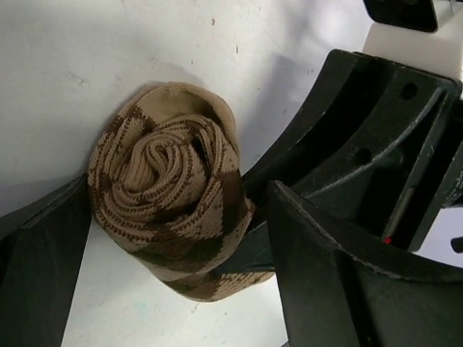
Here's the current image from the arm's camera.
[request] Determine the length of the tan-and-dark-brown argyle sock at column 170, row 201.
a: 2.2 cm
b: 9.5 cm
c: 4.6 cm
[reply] b
